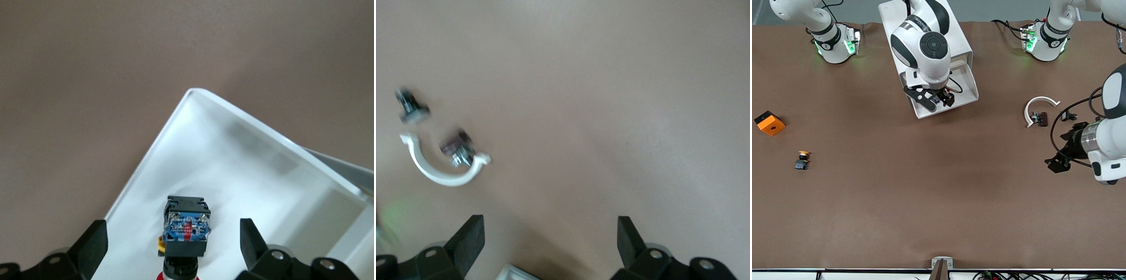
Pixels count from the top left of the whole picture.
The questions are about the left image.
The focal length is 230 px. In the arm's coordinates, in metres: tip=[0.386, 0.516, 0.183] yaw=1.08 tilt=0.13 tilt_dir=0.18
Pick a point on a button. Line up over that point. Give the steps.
Button: at (174, 248)
Spot straight below the gripper: (173, 216)
Gap right in the picture ≈ 0.001 m
Gap up in the picture ≈ -0.020 m
Picture right, in the arm's axes = (cos(yaw), sin(yaw)) = (cos(1.08), sin(1.08)) = (0.471, 0.882)
Picture up, in the arm's axes = (-sin(yaw), cos(yaw)) = (-0.882, 0.471)
Move = gap right × picture right + gap up × picture up = 0.001 × (0.471, 0.882) + (-0.020) × (-0.882, 0.471) = (0.018, -0.009) m
Target = tip + move = (0.386, 0.516) + (0.018, -0.009) = (0.404, 0.507) m
Distance to move = √(0.018² + (-0.009)²) = 0.02012 m
Lined up before the move (within 0.02 m)? 0.02012 ≥ 0.02, so no
